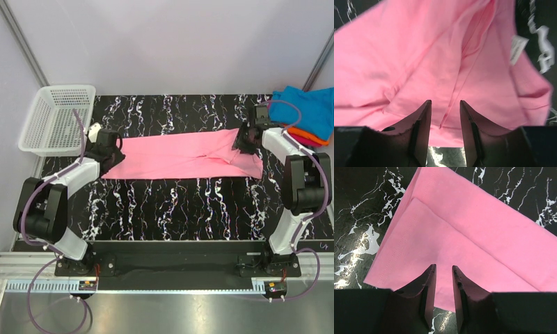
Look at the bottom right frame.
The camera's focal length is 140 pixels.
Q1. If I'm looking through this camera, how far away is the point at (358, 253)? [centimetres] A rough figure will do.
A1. 17 centimetres

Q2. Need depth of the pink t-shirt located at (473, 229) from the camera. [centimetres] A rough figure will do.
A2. 22 centimetres

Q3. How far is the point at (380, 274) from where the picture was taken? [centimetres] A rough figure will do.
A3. 18 centimetres

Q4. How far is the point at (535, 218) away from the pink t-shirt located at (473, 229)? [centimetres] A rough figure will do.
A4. 14 centimetres

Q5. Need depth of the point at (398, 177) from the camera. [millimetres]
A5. 178 millimetres

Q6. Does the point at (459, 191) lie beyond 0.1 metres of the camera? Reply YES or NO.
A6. YES

